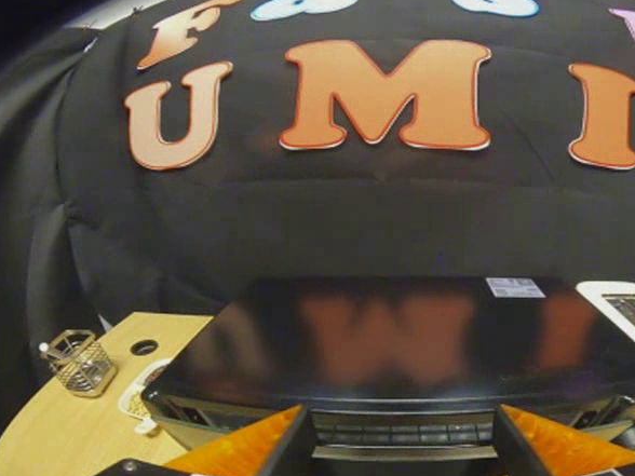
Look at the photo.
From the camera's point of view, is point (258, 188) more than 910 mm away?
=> No.
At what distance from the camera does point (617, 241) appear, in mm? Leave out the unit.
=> 520
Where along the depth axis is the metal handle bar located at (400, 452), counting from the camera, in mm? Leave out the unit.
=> 148
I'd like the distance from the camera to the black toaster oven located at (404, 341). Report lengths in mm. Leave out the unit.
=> 227
